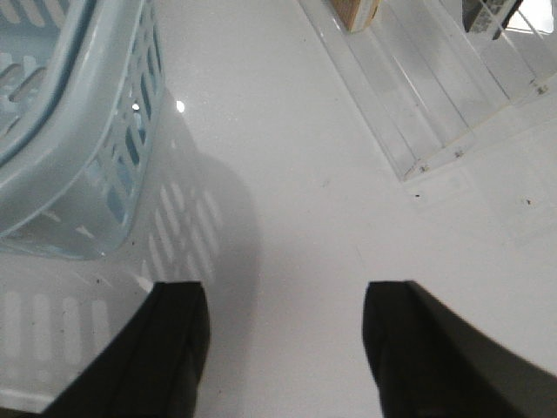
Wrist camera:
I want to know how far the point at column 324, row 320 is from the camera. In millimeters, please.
Depth: 302 mm.
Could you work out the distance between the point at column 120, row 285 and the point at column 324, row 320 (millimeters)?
Roughly 144 mm in a straight line.
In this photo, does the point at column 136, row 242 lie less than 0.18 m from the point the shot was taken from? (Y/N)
N
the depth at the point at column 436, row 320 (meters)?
0.092 m, roughly.
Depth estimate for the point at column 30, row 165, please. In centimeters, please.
Maybe 12.7 cm.
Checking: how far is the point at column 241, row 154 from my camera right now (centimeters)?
I'd say 33.9 cm.
